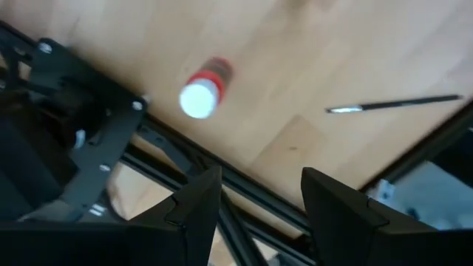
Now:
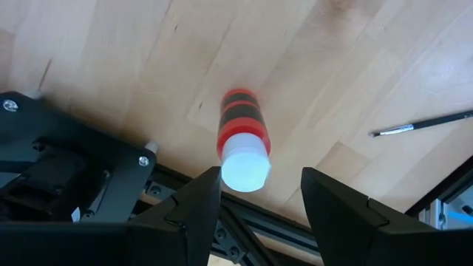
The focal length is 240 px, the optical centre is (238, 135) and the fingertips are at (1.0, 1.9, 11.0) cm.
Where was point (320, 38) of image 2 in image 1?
[284, 23]
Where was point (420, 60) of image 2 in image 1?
[366, 51]
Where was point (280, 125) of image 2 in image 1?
[248, 94]
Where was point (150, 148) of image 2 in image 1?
[145, 98]
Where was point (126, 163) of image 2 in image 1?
[123, 105]
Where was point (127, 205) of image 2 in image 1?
[121, 141]
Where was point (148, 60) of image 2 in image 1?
[148, 23]
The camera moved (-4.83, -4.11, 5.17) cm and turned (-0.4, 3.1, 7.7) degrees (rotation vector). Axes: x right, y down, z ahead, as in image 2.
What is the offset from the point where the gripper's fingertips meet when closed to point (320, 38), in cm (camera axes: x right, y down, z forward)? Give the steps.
In image 1: (284, 23)
Lens distortion: small
Corrected for the turn = (284, 23) rotated by (0.4, -3.1, -7.7) degrees = (255, 17)
Parallax in x = 255 - 320 = -65 px
Pixels from centre = 255 - 238 = 17 px
Depth = (focal length × move right - pixels from centre × move ahead) / parallax = (240 × (-4.83) - 17 × 5.17) / (-65) = (-1159.2 - 87.89) / (-65) = -1247.09 / (-65) = 19.2 cm
Right of the camera = (x - centre x) × depth / focal length = (320 - 238) × 19.2 / 240 = 6.6 cm
Down from the camera = (y - centre y) × depth / focal length = (38 - 135) × 19.2 / 240 = -7.8 cm
Offset = (right, down, depth) - fingertips = (6.6, -7.8, 19.2) - (1.0, 1.9, 11.0) = (5.6, -9.7, 8.2) cm
If I closed now, would that point be between the fingertips? no
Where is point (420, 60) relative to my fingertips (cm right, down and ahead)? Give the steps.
In image 1: (366, 51)
Lens distortion: small
Corrected for the turn = (366, 51) rotated by (0.4, -3.1, -7.7) degrees = (338, 36)
Parallax in x = 338 - 420 = -82 px
Pixels from centre = 338 - 238 = 100 px
Depth = (focal length × move right - pixels from centre × move ahead) / parallax = (240 × (-4.83) - 100 × 5.17) / (-82) = (-1159.2 - 517) / (-82) = -1676.2 / (-82) = 20.4 cm
Right of the camera ≈ 15.6 cm
Down from the camera ≈ -6.5 cm
Offset = (right, down, depth) - fingertips = (15.6, -6.5, 20.4) - (1.0, 1.9, 11.0) = (14.6, -8.4, 9.4) cm
If I closed now, would that point be between the fingertips? no
